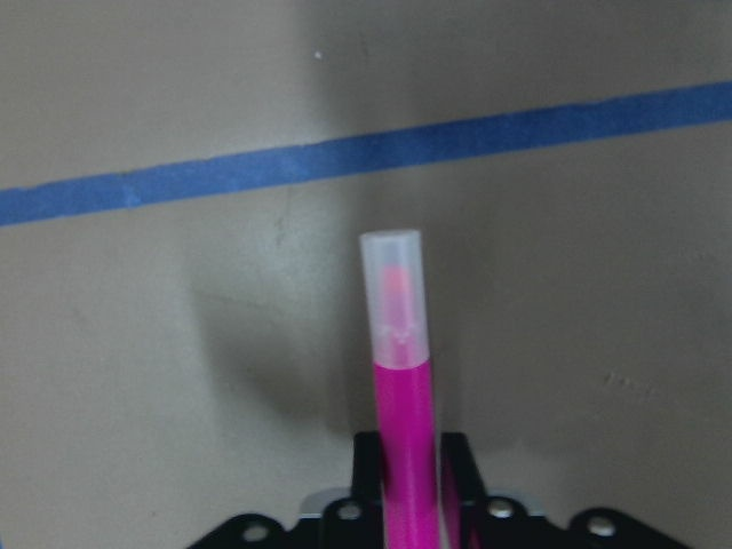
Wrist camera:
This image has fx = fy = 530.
[request] From the camera, how far is the surface at 691,216?
A: 78 millimetres
B: 148 millimetres
[reply] B: 148 millimetres
[request] Please give distance of the surface at 223,77 from the surface at 173,444.
A: 25 millimetres
B: 53 millimetres
C: 111 millimetres
[reply] C: 111 millimetres
[request] camera-to-surface at 173,444 minus camera-to-surface at 144,39?
A: 13 millimetres
B: 23 millimetres
[reply] B: 23 millimetres
[request] What's the depth of the surface at 386,158 in this frame?
A: 77 millimetres
B: 147 millimetres
[reply] B: 147 millimetres
[request] For this image, determine the depth of the surface at 223,77.
A: 227 millimetres
B: 144 millimetres
C: 356 millimetres
[reply] B: 144 millimetres
[request] Tell me how far it is between the surface at 132,312 and the surface at 573,149.
A: 135 millimetres
B: 294 millimetres
[reply] A: 135 millimetres
[request] How far is the surface at 573,149 from where the picture was taken?
A: 70 millimetres
B: 146 millimetres
[reply] B: 146 millimetres
[request] What's the depth to the surface at 132,312?
A: 26 millimetres
B: 158 millimetres
C: 48 millimetres
D: 87 millimetres
[reply] B: 158 millimetres
